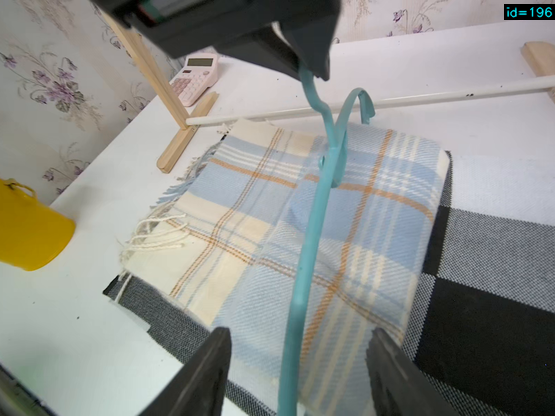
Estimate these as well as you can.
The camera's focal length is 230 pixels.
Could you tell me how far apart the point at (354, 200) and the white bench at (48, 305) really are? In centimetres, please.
42.5 centimeters.
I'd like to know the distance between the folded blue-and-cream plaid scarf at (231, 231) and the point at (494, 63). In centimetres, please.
45.7 centimeters.
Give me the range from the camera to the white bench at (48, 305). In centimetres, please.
34.1 centimeters.
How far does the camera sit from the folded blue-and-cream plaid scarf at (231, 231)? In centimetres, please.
27.3 centimeters.
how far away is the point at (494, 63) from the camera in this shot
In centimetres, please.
33.6 centimeters.
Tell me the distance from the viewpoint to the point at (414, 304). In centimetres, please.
19.3 centimeters.
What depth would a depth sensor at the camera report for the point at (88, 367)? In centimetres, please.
27.0 centimeters.
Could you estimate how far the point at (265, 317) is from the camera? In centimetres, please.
21.1 centimeters.
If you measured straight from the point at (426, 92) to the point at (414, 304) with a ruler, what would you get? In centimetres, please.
31.1 centimeters.
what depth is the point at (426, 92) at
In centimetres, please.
34.5 centimeters.
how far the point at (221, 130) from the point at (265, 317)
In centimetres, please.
35.1 centimeters.
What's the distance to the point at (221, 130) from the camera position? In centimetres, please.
45.7 centimeters.
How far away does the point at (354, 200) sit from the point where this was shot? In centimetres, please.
24.2 centimeters.
